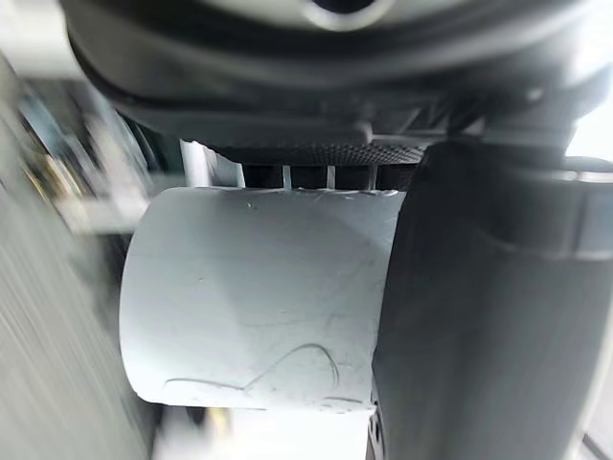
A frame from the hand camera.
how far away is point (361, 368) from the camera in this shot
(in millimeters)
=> roughly 71 millimeters
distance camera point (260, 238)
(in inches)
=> roughly 3.0 inches
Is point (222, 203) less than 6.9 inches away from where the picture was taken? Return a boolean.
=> true
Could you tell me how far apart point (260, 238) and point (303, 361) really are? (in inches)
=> roughly 1.3 inches
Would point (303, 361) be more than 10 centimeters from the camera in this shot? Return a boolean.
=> false
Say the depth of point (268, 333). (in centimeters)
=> roughly 7.1 centimeters
